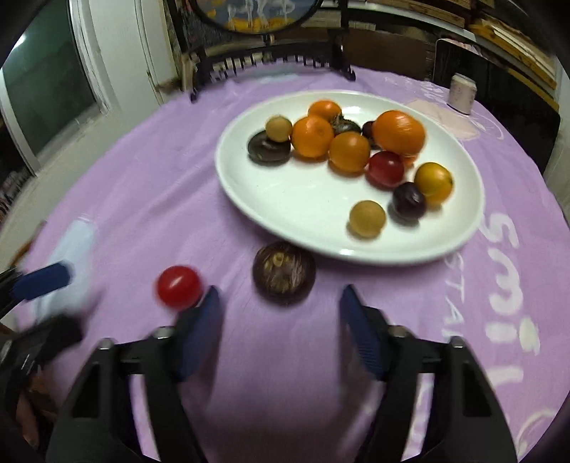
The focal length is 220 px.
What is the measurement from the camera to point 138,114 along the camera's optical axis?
97.7 centimetres

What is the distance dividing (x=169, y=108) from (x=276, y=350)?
0.53 m

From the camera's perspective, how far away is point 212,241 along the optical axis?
0.536 ft

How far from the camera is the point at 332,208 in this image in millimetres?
164

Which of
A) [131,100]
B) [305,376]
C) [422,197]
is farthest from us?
[131,100]

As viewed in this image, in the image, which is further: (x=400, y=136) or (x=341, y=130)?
(x=341, y=130)

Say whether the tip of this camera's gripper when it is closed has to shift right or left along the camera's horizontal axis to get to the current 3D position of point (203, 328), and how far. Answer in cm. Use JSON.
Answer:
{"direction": "left", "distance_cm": 3.7}

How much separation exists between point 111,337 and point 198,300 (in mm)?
87

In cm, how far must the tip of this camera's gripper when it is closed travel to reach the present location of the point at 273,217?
5.6

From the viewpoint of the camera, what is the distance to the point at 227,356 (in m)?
0.11

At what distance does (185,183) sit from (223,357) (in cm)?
15.9

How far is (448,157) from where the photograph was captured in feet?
0.58

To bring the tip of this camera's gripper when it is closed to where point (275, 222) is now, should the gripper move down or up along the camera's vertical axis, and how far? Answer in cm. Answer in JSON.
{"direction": "up", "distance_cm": 4.3}

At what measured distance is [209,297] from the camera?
0.355 ft

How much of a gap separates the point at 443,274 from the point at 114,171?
1.385 feet

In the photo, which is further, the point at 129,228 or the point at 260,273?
the point at 129,228

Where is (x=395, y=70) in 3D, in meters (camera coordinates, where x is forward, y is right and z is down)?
(0.773, 0.573, -0.827)

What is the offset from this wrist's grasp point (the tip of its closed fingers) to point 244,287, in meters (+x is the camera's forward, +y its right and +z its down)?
(0.009, -0.026, -0.001)

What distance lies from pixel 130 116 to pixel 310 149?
1.35m

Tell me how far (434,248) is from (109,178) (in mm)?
387

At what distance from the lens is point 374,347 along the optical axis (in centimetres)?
7.1

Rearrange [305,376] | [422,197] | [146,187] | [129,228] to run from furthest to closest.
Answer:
[146,187] > [129,228] > [422,197] > [305,376]

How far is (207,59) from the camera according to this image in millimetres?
379

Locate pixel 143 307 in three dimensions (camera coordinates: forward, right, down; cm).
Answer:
(13.1, -10.3, 5.5)

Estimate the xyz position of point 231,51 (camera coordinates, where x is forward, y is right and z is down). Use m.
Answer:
(0.375, -0.120, -0.431)

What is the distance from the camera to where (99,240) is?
166mm

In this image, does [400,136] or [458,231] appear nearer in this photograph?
[458,231]
